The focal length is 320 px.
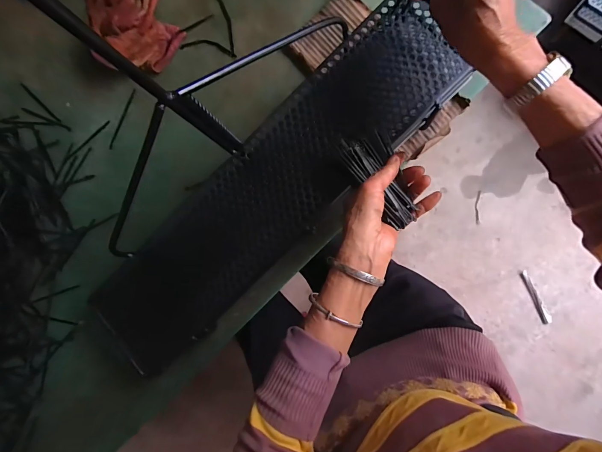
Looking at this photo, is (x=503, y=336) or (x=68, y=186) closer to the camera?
(x=68, y=186)

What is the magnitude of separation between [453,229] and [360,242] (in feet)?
2.71

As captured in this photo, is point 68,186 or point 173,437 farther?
point 173,437

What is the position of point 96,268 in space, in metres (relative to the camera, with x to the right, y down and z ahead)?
(-0.344, 0.071, 0.535)

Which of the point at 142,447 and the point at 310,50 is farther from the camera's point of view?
the point at 142,447

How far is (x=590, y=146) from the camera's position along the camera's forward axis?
0.28 m

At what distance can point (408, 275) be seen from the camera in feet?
1.72

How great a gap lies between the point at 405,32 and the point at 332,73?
0.10m

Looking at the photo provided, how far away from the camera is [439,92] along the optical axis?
1.267ft

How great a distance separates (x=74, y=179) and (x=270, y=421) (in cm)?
51.1

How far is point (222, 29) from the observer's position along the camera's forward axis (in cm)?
51.8

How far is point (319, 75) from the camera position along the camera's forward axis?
0.41 meters

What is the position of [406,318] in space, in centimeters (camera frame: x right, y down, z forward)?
(16.5, 14.4, 49.7)

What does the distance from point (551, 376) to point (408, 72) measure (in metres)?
1.12

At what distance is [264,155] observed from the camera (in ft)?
1.41

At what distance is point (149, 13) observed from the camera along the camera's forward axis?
51.3 cm

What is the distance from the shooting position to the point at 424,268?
40.81 inches

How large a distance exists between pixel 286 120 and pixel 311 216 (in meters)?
0.13

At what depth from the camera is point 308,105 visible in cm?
41.8

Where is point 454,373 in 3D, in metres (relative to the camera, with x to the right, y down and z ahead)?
(0.185, 0.178, 0.384)

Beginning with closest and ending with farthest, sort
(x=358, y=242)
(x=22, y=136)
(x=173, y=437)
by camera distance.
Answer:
(x=358, y=242) → (x=22, y=136) → (x=173, y=437)

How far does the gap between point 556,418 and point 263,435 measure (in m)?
1.13

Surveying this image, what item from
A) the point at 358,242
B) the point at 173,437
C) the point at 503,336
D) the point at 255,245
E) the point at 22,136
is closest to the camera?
the point at 358,242
